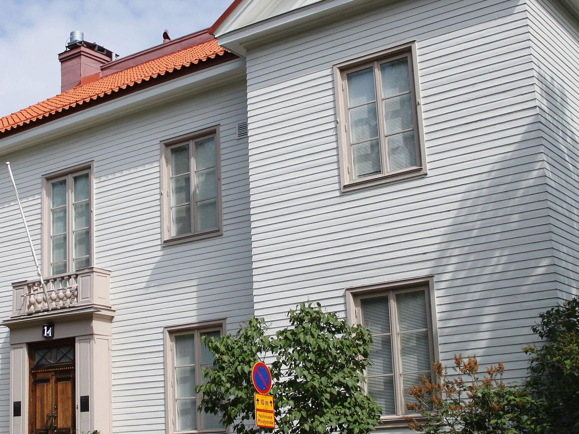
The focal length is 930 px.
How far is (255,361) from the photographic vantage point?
11248 millimetres

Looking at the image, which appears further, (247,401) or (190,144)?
(190,144)

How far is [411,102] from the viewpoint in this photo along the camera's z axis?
43.2ft

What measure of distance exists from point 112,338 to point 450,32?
7.86 meters

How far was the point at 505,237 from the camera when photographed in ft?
39.3

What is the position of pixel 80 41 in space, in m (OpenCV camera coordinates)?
(-5.50, -4.62, 24.21)

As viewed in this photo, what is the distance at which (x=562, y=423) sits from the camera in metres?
10.2

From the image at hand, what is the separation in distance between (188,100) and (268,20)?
2.79 metres

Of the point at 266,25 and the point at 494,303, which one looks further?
the point at 266,25

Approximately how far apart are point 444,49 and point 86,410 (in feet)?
28.0

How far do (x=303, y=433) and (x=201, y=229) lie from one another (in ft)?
18.4

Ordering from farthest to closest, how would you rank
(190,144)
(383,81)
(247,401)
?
(190,144)
(383,81)
(247,401)

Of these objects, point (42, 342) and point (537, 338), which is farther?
point (42, 342)

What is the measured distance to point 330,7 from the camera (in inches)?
537

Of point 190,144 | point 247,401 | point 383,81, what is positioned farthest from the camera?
point 190,144

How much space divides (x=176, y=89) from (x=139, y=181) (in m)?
1.84

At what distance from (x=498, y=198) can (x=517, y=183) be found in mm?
307

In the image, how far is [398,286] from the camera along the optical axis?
12558 millimetres

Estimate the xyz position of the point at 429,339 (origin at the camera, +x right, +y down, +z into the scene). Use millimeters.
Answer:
(1816, 1607, 12248)

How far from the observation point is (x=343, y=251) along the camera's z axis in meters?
13.1

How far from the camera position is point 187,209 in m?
16.0

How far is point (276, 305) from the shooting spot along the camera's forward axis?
44.4ft

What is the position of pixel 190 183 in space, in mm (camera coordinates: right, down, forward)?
(-1721, -588, 16043)
